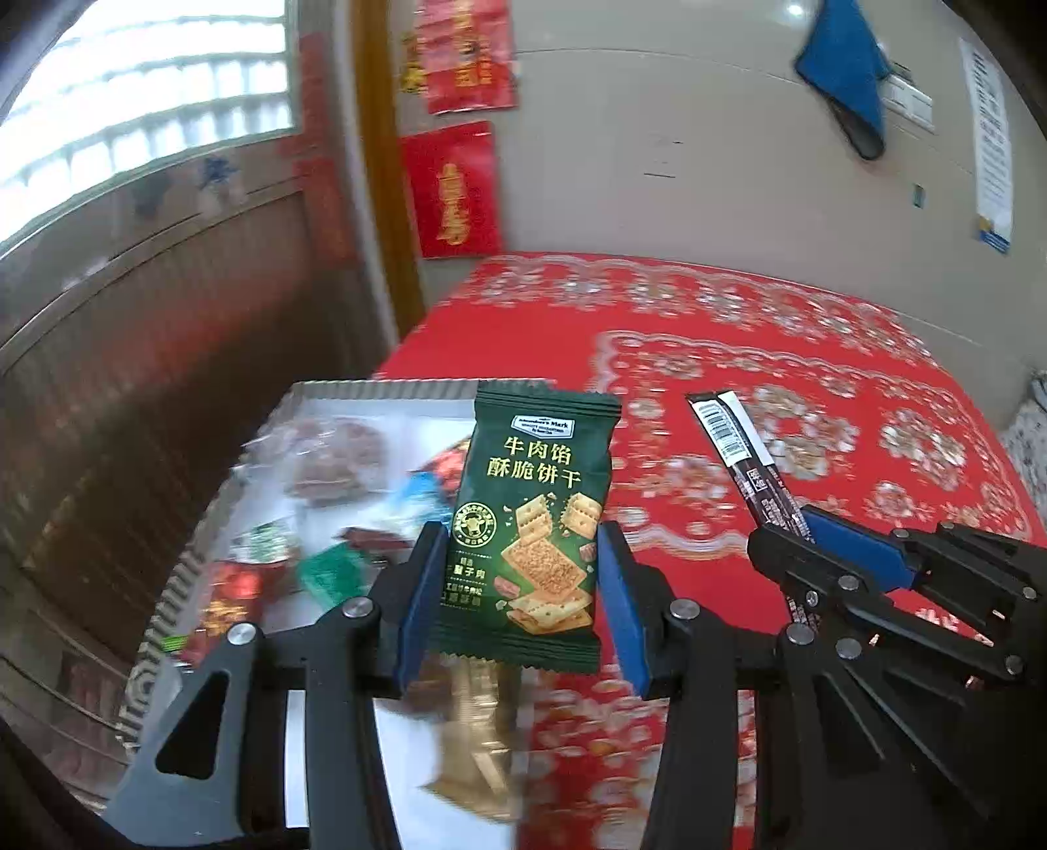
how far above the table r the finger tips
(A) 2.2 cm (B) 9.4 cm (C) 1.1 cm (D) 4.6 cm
(B)

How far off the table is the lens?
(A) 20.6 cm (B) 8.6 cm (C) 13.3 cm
(A)

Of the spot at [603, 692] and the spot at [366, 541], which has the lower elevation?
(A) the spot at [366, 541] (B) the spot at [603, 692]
(B)

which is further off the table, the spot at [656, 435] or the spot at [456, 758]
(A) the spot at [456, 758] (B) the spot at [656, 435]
(A)

